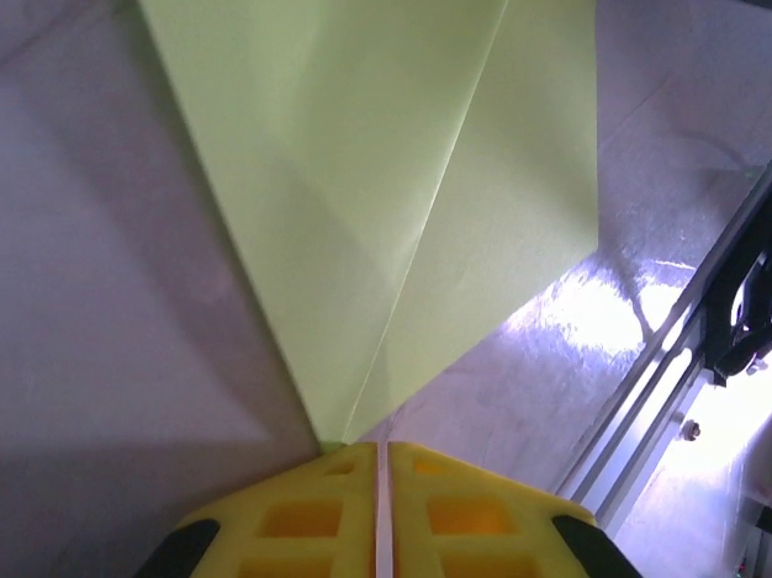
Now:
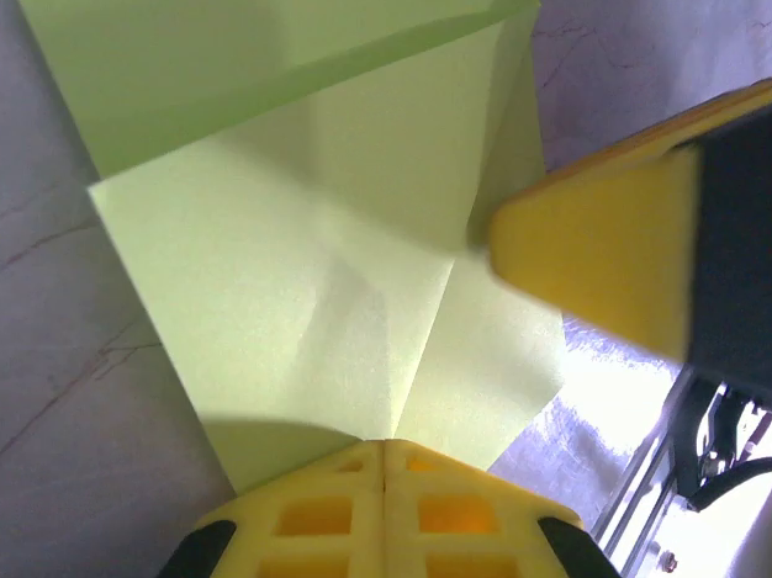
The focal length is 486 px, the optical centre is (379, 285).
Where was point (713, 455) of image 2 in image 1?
[746, 328]
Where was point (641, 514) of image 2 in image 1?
[668, 381]
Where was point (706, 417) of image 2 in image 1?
[742, 287]
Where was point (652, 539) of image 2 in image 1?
[677, 409]
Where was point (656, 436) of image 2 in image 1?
[690, 301]
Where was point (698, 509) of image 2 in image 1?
[725, 381]
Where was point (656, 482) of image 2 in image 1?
[687, 347]
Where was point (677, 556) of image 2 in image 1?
[701, 426]
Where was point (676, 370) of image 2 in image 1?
[716, 232]
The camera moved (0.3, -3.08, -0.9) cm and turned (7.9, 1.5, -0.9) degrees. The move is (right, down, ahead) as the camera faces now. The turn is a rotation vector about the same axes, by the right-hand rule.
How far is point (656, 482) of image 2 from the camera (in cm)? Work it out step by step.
Same point in image 1: (687, 347)
Lens distortion: small
Corrected for the turn = (687, 347) rotated by (-7.9, -1.5, 0.9) degrees = (676, 420)
Disparity in y = 420 − 482 = -62 px
Pixels from centre = 420 − 285 = 135 px
Depth = (focal length × move down − pixels from centre × move ahead) ÷ disparity = (486 × (-3.08) − 135 × (-0.9)) ÷ (-62) = (-1496.88 − (-121.5)) ÷ (-62) = -1375.38 ÷ (-62) = 22.2 cm
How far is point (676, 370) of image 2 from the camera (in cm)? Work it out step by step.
Same point in image 1: (716, 232)
Lens distortion: small
Corrected for the turn = (716, 232) rotated by (-7.9, -1.5, 0.9) degrees = (696, 305)
Disparity in y = 305 − 370 = -65 px
Pixels from centre = 305 − 285 = 20 px
Depth = (focal length × move down − pixels from centre × move ahead) ÷ disparity = (486 × (-3.08) − 20 × (-0.9)) ÷ (-65) = (-1496.88 − (-18)) ÷ (-65) = -1478.88 ÷ (-65) = 22.8 cm
